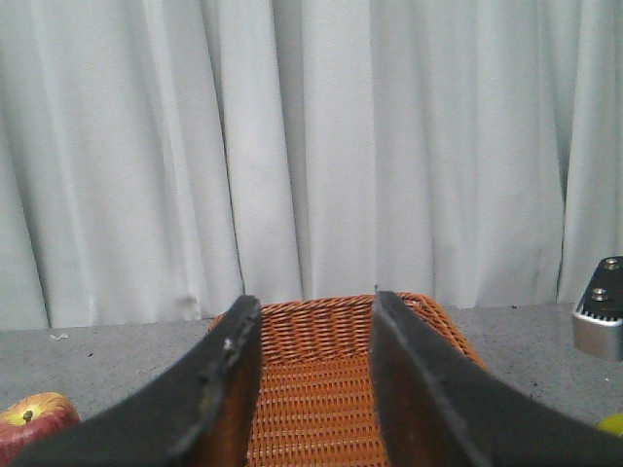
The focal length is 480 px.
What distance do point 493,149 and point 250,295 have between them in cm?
36.8

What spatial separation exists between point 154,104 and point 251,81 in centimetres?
13.3

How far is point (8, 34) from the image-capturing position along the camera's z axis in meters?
0.608

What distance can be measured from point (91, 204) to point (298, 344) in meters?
0.337

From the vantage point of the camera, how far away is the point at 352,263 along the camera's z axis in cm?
64.8

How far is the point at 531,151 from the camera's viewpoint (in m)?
0.597

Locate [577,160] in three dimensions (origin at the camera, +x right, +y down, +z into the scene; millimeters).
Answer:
(332, -67, 605)

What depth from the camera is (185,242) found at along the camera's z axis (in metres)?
0.647

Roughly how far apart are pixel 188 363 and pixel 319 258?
569 mm

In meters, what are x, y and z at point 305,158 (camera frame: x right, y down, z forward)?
(-0.009, -0.074, 0.631)

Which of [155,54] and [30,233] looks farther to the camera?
[30,233]

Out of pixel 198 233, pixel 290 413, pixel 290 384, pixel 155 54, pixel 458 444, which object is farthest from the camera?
pixel 198 233

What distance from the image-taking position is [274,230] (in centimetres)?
63.3

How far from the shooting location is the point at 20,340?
25.93 inches

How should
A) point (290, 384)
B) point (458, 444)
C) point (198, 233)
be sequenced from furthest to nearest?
point (198, 233) → point (290, 384) → point (458, 444)

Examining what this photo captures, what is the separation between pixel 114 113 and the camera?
60.9 centimetres

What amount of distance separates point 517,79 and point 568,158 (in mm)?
125

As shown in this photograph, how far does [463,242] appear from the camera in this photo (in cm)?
65.4

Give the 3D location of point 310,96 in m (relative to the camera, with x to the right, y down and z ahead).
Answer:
(-0.003, -0.147, 0.602)

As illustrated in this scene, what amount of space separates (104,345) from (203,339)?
610mm

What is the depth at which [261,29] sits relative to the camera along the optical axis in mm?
577

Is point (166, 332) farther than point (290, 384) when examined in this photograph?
Yes

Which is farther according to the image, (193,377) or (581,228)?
(581,228)
